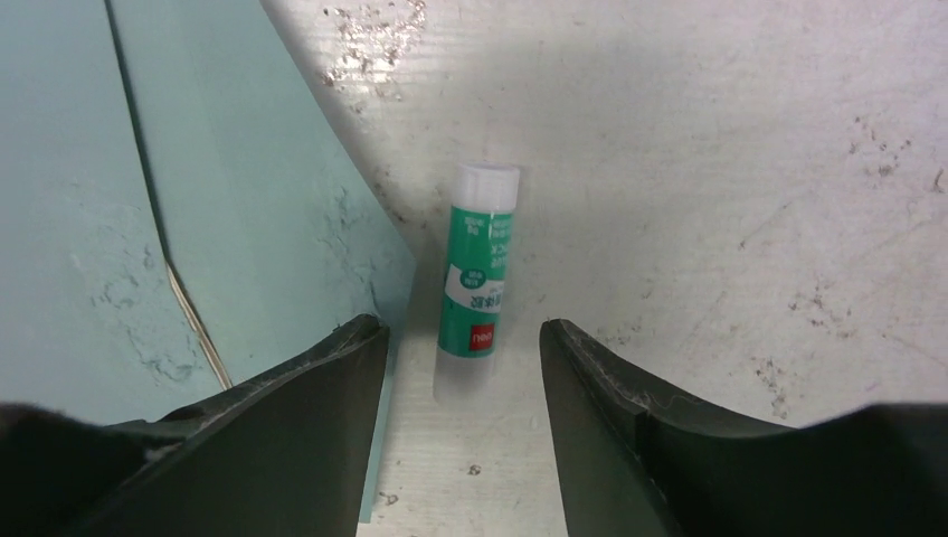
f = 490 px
Does the ray from the fingers go within 5 centimeters of the green glue stick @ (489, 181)? Answer yes or no. yes
Tell me how far into the scene the green glue stick sits, measured from the camera. (Unit: cm) 14.1 centimeters
